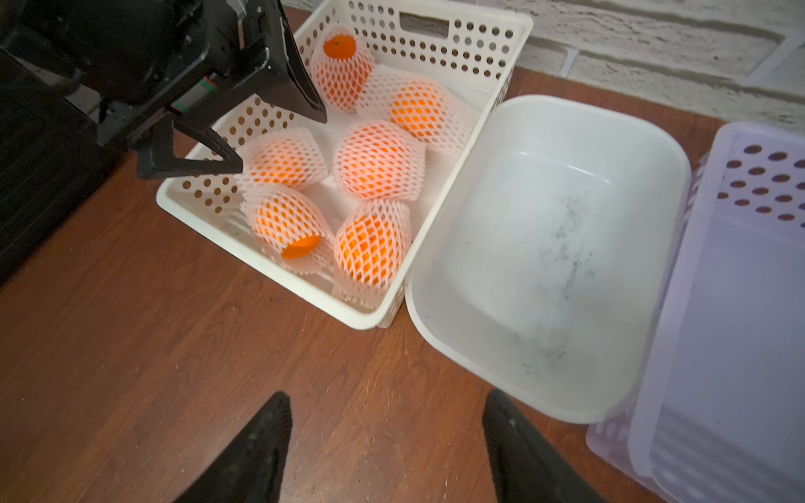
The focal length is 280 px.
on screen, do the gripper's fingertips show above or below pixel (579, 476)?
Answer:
Above
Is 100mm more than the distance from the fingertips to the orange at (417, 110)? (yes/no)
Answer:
No
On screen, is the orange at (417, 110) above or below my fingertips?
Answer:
Above
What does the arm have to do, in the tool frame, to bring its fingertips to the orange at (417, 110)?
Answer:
30mm to the right, 74mm up and 281mm forward
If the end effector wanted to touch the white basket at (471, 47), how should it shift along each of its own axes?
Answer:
97mm to the right, 137mm up and 344mm forward
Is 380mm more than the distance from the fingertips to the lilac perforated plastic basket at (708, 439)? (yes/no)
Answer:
Yes
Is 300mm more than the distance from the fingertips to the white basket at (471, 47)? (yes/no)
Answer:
No
